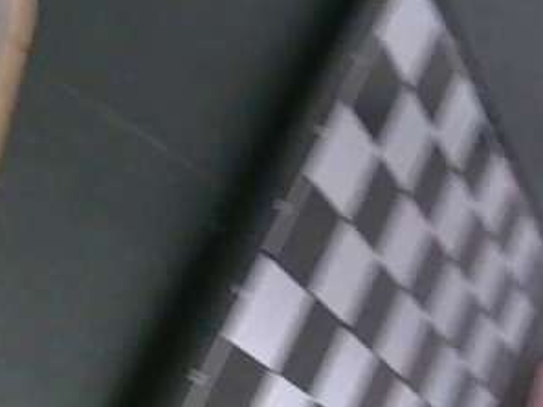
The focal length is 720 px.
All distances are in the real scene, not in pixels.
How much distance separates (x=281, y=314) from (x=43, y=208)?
100 millimetres

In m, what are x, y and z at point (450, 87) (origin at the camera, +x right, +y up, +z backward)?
(0.078, 0.051, -0.327)

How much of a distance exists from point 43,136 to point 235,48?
0.256ft

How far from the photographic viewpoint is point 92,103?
7.94 inches

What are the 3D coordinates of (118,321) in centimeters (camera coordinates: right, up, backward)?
(-4.8, -3.7, -22.0)

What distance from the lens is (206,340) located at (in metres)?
0.230

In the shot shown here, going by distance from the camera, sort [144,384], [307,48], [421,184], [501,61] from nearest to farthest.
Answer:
[144,384], [307,48], [421,184], [501,61]

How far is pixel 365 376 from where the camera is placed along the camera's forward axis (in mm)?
311

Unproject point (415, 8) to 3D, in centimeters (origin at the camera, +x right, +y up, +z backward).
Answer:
(5.6, 7.7, -29.5)

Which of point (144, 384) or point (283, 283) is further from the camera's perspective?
point (283, 283)

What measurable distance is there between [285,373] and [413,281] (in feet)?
0.301

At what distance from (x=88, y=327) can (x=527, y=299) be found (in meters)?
0.318

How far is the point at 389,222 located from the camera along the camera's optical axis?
1.002ft

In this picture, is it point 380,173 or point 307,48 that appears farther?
point 380,173

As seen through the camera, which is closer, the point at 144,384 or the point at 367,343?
the point at 144,384

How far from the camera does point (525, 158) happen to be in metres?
0.449

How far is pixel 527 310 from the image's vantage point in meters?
0.451

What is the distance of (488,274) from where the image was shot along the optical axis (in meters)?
0.396

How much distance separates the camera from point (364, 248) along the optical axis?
0.294 meters

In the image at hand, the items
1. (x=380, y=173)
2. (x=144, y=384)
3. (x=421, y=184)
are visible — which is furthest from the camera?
(x=421, y=184)

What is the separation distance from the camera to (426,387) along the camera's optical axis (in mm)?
360

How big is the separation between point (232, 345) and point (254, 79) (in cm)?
9.1

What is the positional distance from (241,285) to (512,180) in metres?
0.214
